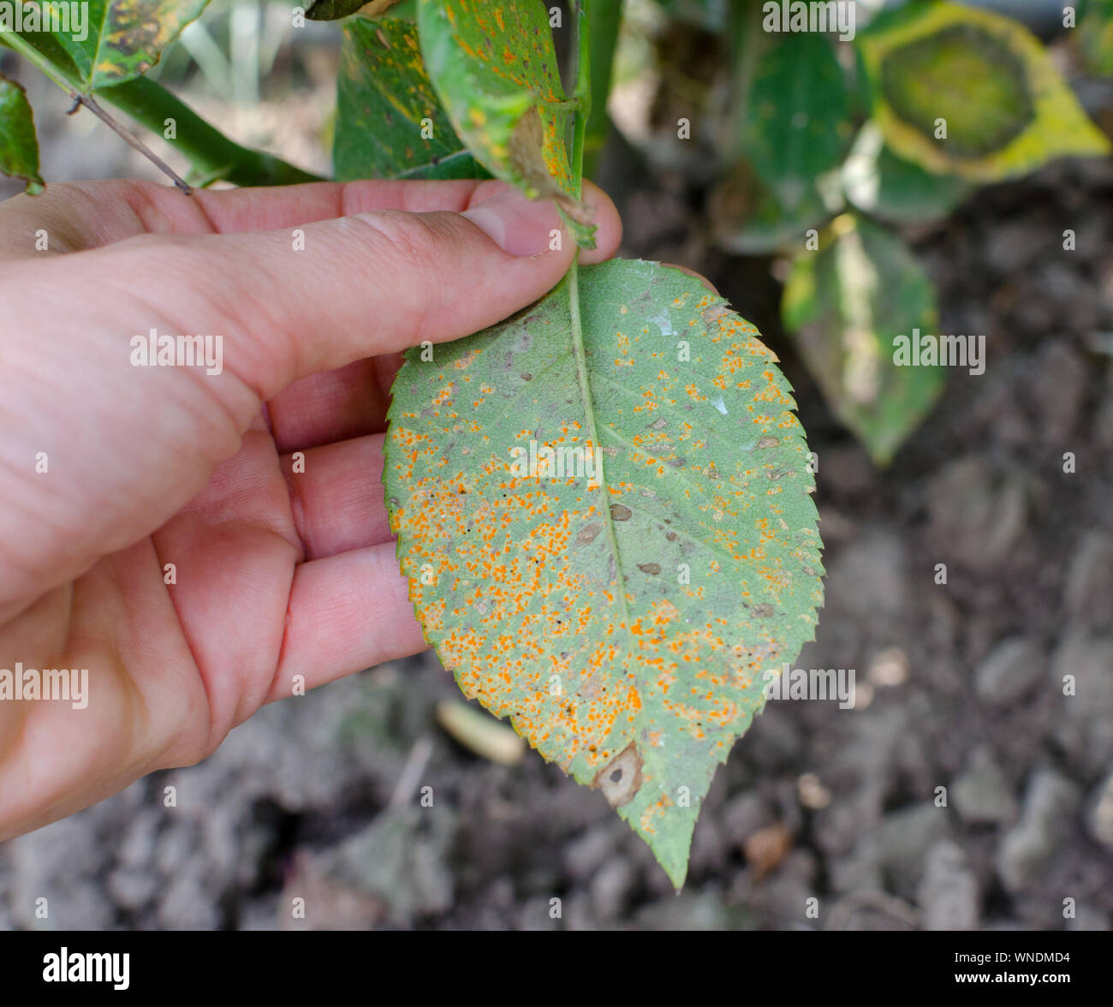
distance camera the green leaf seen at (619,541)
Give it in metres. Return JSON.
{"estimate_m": 0.207}
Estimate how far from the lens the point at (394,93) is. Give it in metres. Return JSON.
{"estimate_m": 0.238}
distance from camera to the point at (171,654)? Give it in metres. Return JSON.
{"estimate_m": 0.242}
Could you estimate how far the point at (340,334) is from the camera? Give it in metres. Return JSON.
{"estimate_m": 0.219}
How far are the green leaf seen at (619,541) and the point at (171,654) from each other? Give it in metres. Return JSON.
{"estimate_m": 0.082}
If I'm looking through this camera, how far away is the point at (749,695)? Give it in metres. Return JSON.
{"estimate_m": 0.197}
